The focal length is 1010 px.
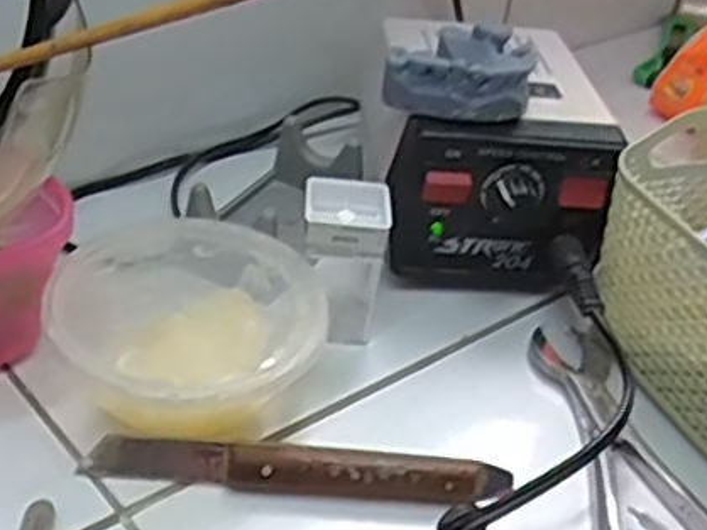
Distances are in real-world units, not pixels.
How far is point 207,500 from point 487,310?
16.6 centimetres

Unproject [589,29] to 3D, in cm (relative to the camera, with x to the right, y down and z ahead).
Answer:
(19.1, -19.1, 82.9)

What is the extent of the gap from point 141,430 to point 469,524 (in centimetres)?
12.1

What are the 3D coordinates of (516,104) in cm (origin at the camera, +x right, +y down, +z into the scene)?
(7.0, -6.9, 43.9)

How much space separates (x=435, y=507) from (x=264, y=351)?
8.7cm

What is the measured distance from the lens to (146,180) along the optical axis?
0.517 meters

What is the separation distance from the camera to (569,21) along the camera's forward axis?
833 mm

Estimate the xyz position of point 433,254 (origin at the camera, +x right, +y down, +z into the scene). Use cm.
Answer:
(3.6, -0.5, 46.1)

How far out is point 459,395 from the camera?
54.4 centimetres

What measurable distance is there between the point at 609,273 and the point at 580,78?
107 mm

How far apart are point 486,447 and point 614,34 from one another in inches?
16.72

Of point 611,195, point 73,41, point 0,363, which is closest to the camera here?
point 73,41

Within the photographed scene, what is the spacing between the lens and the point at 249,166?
1.722ft

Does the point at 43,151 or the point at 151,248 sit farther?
the point at 151,248

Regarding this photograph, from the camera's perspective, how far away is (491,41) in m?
0.456

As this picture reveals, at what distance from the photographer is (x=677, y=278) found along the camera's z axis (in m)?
0.392

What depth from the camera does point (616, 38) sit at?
2.720 ft

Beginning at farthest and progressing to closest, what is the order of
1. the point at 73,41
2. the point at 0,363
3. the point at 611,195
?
the point at 611,195 → the point at 0,363 → the point at 73,41

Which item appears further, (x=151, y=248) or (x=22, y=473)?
(x=151, y=248)

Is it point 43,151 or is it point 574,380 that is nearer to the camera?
point 43,151

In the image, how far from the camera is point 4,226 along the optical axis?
14.28 inches

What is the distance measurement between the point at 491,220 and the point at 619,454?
117 mm

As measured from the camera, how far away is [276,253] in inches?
16.05
